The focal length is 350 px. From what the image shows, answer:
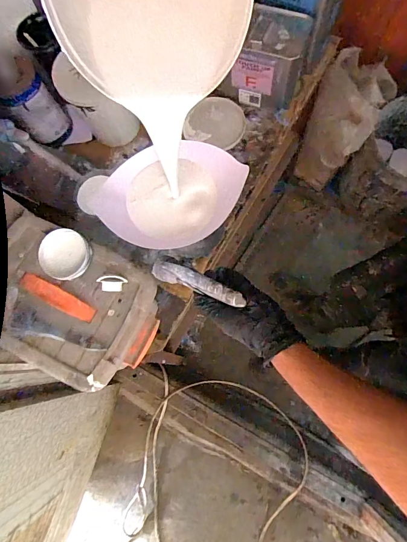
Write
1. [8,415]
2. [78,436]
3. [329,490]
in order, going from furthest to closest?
[329,490], [78,436], [8,415]

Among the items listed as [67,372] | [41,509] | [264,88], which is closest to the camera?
[67,372]

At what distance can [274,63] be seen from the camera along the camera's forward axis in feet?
2.149

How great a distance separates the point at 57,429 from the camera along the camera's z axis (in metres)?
0.780

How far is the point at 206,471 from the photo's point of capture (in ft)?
3.968

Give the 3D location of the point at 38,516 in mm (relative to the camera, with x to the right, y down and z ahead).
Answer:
(-381, 567, 797)

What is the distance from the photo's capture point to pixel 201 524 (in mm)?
1189

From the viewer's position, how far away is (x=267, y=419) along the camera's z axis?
1.152 meters

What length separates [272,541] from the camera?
1.102 m

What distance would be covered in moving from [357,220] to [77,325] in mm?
1149

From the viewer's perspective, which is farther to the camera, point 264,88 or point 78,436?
point 78,436

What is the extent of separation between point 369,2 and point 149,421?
4.654 ft

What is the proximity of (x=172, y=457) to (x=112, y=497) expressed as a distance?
0.254 meters

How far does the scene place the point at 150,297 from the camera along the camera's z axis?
535mm

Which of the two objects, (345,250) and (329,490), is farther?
(345,250)

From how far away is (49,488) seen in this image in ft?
2.728

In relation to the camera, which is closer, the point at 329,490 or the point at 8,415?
the point at 8,415

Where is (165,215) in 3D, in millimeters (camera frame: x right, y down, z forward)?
(-37, -54, 335)

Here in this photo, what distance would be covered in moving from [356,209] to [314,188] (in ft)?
0.586

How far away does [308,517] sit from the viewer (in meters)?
1.120

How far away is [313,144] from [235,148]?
1.531ft

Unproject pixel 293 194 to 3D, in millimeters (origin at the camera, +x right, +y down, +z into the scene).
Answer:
(356, -305, 1370)

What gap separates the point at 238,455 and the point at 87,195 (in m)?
0.957
